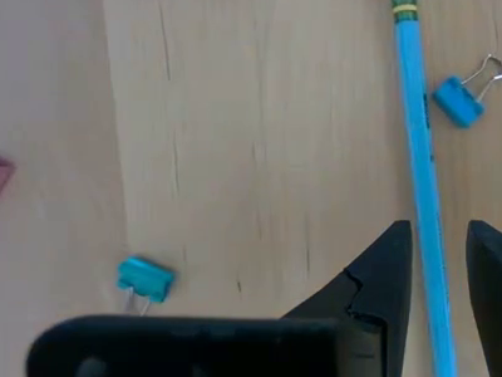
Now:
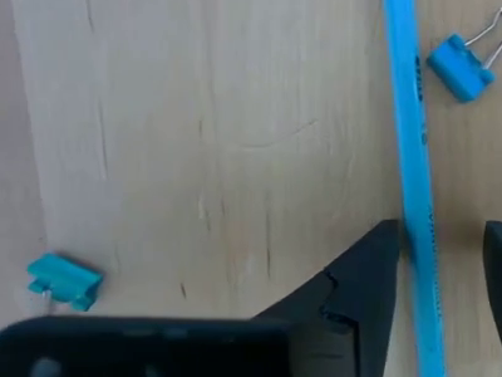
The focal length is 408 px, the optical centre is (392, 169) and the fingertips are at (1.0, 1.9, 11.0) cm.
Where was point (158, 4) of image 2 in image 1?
[222, 57]
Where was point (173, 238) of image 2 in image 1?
[231, 242]
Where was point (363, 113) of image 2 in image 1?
[382, 138]
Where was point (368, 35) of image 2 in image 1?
[385, 78]
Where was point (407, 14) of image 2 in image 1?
[416, 61]
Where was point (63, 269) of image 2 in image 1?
[144, 268]
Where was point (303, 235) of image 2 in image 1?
[335, 235]
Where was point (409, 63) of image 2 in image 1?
[418, 98]
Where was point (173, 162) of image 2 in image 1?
[232, 180]
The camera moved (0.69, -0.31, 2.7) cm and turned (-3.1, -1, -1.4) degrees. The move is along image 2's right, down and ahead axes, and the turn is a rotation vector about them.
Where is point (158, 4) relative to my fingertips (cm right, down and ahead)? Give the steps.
Same point in image 1: (222, 57)
Lens distortion: small
Corrected for the turn = (222, 57) rotated by (3.1, 1, 1.4) degrees = (231, 30)
Shift in x = 231 - 158 = 73 px
Pixels from centre = 231 - 392 = -161 px
Depth = (focal length * move right - pixels from centre * move ahead) / shift = (408 * 0.69 - (-161) * 2.7) / 73 = (281.52 - (-434.7)) / 73 = 716.22 / 73 = 9.8 cm
Right of the camera = (x - centre x) * depth / focal length = (158 - 392) * 9.8 / 408 = -5.6 cm
Down from the camera = (y - centre y) * depth / focal length = (4 - 169) * 9.8 / 408 = -4.0 cm
Offset = (right, down, depth) - fingertips = (-5.6, -4.0, 9.8) - (1.0, 1.9, 11.0) = (-6.6, -5.9, -1.2) cm
Is that point where the fingertips would close? no
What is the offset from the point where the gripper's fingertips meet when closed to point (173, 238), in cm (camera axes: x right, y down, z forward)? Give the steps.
Same point in image 1: (231, 242)
Lens distortion: small
Corrected for the turn = (231, 242) rotated by (3.1, 1, 1.4) degrees = (239, 215)
Shift in x = 239 - 173 = 66 px
Pixels from centre = 239 - 392 = -153 px
Depth = (focal length * move right - pixels from centre * move ahead) / shift = (408 * 0.69 - (-153) * 2.7) / 66 = (281.52 - (-413.1)) / 66 = 694.62 / 66 = 10.5 cm
Right of the camera = (x - centre x) * depth / focal length = (173 - 392) * 10.5 / 408 = -5.6 cm
Down from the camera = (y - centre y) * depth / focal length = (238 - 169) * 10.5 / 408 = 1.8 cm
Offset = (right, down, depth) - fingertips = (-5.6, 1.8, 10.5) - (1.0, 1.9, 11.0) = (-6.6, -0.1, -0.5) cm
Is that point where the fingertips would close? no
